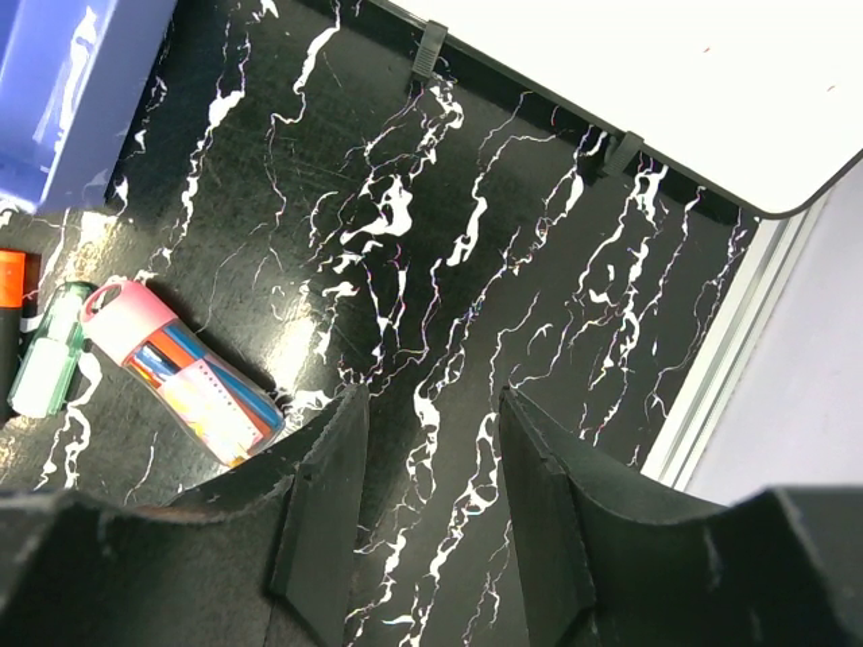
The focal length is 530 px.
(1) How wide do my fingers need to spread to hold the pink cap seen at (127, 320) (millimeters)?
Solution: 42 millimeters
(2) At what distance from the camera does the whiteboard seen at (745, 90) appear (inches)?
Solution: 12.9 inches
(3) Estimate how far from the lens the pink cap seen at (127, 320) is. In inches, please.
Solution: 11.8 inches
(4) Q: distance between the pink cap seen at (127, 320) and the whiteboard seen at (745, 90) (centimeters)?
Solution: 39.8 centimeters
